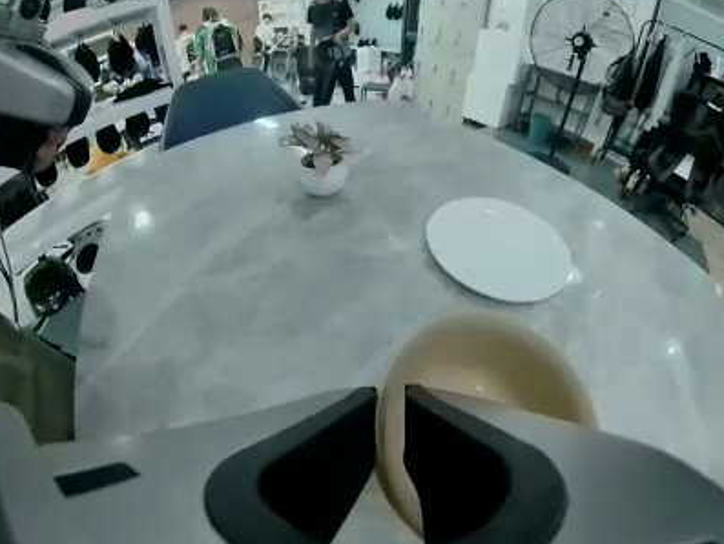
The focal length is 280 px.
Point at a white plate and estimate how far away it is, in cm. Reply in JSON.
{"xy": [498, 249], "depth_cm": 27.4}
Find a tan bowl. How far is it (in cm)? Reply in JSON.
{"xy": [502, 362], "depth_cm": 13.7}
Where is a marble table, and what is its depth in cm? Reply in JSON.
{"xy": [208, 282], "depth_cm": 23.6}
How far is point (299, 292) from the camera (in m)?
0.23
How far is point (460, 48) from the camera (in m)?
2.65
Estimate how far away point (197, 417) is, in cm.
15.1
